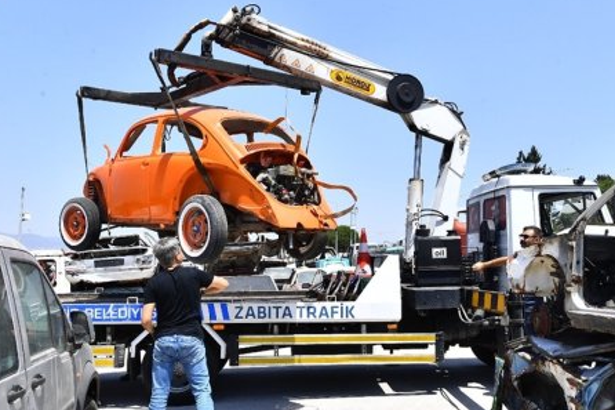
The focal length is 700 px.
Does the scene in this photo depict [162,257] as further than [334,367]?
No

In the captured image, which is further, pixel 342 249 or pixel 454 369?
pixel 342 249

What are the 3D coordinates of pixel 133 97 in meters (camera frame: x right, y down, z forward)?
(-2.30, -1.41, 9.26)

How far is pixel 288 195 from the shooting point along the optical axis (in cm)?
838

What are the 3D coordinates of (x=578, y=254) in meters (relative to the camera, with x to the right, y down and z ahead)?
(1.97, 0.36, 5.03)

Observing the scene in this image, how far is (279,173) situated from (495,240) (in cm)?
342

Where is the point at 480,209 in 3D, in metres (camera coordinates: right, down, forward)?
(2.64, 0.06, 10.61)

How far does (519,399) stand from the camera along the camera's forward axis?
5543 mm

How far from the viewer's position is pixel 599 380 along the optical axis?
4424 mm

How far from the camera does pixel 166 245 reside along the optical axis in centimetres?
579

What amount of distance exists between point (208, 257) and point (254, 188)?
95 cm

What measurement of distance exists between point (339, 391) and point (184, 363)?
3430 millimetres

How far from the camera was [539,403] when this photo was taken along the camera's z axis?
17.2 feet

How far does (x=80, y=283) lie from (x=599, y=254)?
6.21m

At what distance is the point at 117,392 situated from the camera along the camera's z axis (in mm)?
8896

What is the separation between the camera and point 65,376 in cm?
455

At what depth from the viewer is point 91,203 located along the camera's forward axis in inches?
352

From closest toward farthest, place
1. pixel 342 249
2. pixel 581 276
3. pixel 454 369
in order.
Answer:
1. pixel 581 276
2. pixel 454 369
3. pixel 342 249

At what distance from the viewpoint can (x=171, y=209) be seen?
8450 mm

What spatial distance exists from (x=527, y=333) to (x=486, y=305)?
1.72 metres

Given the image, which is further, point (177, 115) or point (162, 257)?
point (177, 115)

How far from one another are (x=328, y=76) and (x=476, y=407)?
466cm

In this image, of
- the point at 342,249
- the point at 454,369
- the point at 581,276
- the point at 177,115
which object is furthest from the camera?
the point at 342,249
